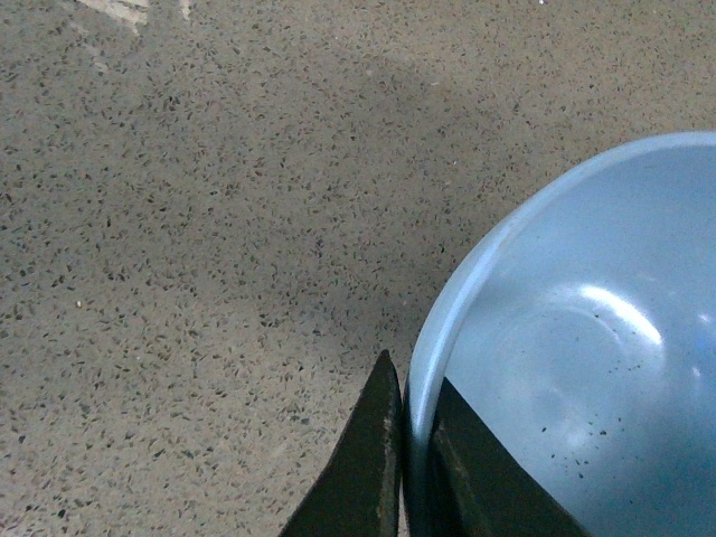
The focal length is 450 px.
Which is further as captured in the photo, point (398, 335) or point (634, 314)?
point (398, 335)

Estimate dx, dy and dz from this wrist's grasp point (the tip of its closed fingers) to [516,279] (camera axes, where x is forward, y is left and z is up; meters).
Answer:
(0.026, -0.037, 0.020)

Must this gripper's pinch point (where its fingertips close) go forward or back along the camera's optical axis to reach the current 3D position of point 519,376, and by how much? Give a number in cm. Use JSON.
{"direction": "forward", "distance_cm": 3.5}

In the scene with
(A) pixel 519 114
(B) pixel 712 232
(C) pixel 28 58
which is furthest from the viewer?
(A) pixel 519 114

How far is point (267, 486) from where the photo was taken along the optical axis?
0.172m

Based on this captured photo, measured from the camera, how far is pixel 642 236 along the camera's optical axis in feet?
0.417

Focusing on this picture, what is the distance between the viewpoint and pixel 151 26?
0.609 feet

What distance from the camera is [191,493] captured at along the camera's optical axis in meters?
0.165

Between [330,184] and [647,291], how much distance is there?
12.6 centimetres

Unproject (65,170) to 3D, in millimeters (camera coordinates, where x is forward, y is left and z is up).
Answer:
(169, 112, 40)

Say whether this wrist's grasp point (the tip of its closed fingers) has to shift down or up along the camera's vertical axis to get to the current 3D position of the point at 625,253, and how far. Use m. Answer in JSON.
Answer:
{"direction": "up", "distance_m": 0.028}

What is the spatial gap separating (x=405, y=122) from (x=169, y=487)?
18.2 centimetres

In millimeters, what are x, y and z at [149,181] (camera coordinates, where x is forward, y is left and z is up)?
(176, 83, 37)

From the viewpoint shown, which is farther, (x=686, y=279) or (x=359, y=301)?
(x=359, y=301)

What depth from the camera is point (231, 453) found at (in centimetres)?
17.0

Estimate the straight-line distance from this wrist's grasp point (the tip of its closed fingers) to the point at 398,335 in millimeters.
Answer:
92

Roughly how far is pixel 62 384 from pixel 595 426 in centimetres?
18.3

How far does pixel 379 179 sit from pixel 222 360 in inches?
4.06

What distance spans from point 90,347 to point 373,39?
0.182 metres

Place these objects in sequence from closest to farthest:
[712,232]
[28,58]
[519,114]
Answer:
[712,232]
[28,58]
[519,114]

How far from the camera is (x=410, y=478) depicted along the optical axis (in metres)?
0.079

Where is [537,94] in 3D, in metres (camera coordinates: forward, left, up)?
(0.233, -0.095, 0.095)

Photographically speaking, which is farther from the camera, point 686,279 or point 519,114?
point 519,114

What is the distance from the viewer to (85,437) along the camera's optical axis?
15.8 cm

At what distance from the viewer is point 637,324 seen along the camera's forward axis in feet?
0.466

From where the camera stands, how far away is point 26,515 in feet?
0.495
